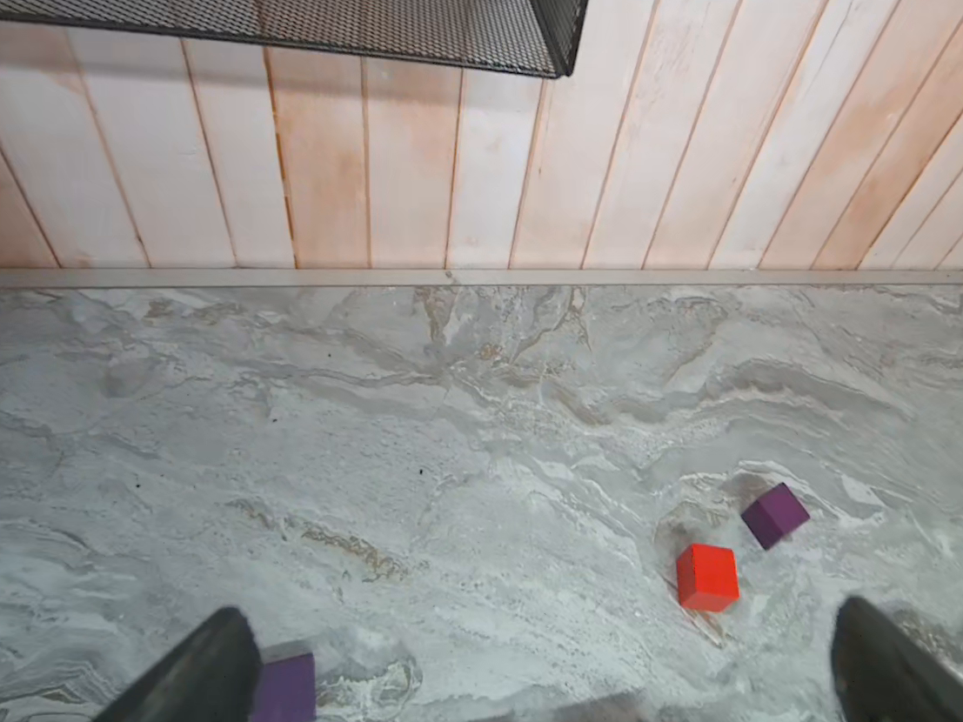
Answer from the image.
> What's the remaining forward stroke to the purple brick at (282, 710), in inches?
About 4.6 in along the axis.
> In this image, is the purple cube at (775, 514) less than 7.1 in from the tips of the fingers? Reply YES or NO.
NO
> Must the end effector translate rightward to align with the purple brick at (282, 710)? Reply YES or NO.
NO
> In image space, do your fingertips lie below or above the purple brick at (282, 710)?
In the picture, the fingertips are above the purple brick at (282, 710).
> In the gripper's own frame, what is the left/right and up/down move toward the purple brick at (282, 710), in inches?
You'd move 5.3 in to the left and 9.0 in down.
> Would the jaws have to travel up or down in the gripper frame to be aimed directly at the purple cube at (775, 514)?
To aim directly at the purple cube at (775, 514), the end effector must shift, in its own frame, down.
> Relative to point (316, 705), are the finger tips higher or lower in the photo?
The finger tips are higher in the photo.
